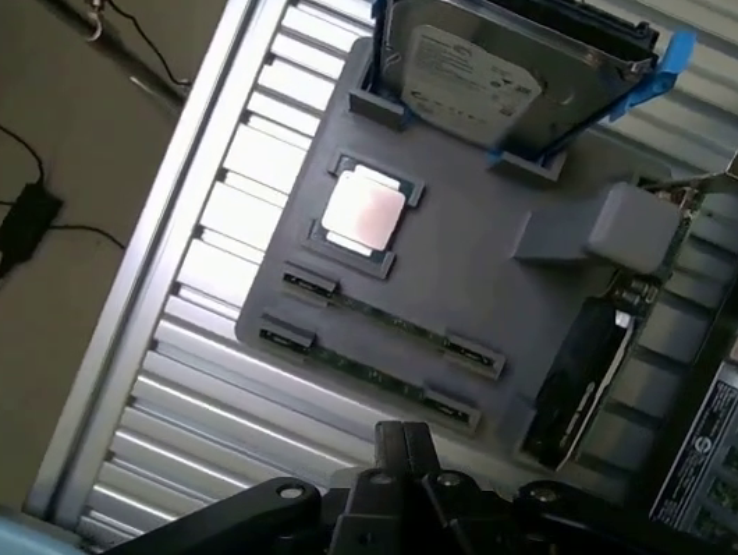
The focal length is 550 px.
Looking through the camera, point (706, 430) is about 33.6 centimeters away.
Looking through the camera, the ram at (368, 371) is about 34.6 centimeters away.
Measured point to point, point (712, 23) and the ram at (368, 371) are 30.9 centimeters apart.
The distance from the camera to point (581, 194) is 34.3 centimeters.
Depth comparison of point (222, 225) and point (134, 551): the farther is point (222, 225).
